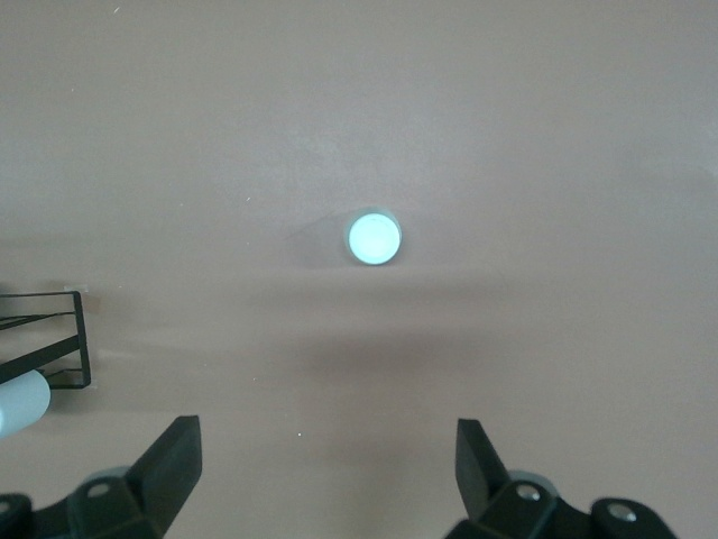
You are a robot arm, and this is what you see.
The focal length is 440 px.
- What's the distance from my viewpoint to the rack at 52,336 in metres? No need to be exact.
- About 0.58 meters.
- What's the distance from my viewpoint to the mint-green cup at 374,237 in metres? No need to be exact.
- About 0.49 meters.
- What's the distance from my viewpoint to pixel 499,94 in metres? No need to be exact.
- About 0.54 meters.
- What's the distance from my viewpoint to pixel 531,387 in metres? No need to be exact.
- About 0.59 meters.
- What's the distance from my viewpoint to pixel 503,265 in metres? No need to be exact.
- About 0.57 meters.
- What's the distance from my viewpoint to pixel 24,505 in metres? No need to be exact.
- About 0.14 meters.
